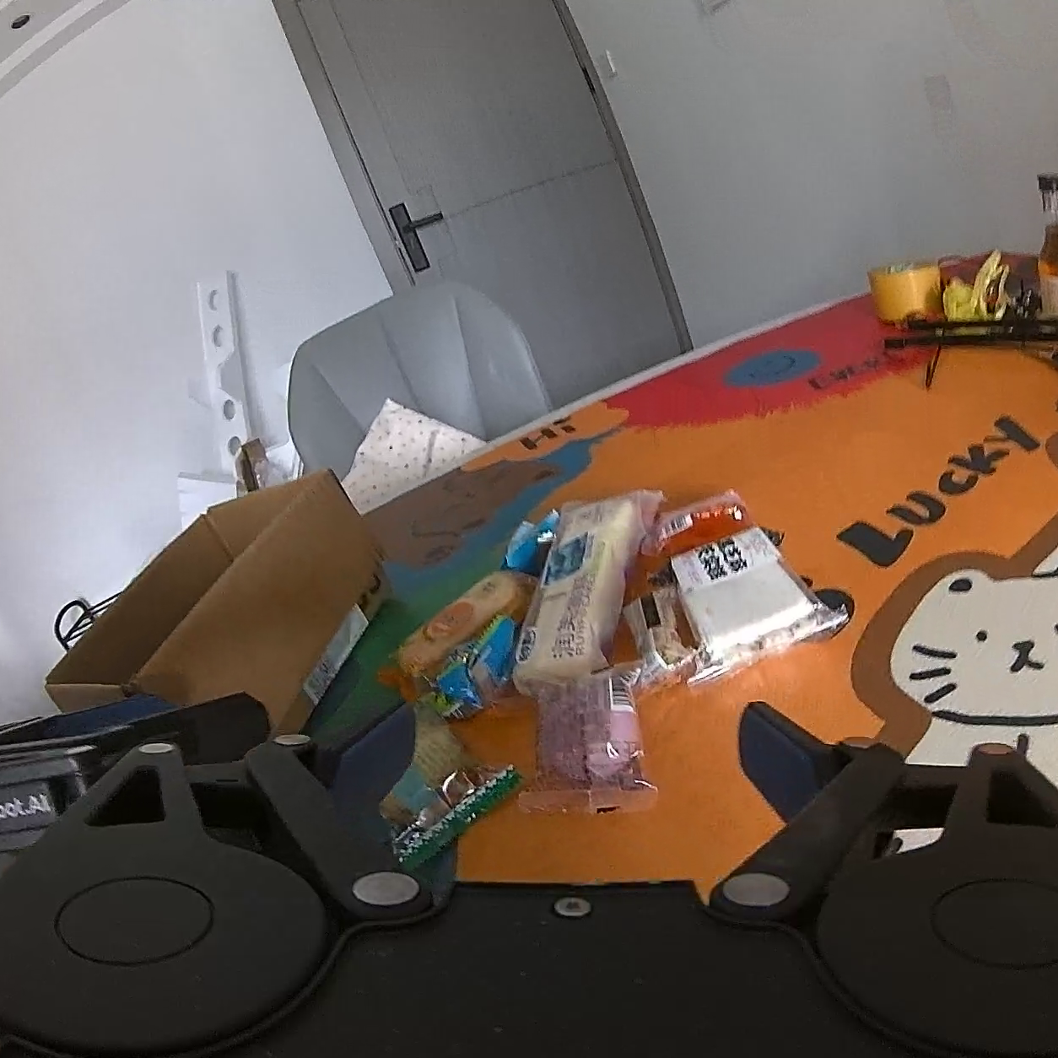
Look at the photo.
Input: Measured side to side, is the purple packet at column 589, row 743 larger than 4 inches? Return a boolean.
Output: false
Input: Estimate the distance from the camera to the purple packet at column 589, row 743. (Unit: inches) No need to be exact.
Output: 9
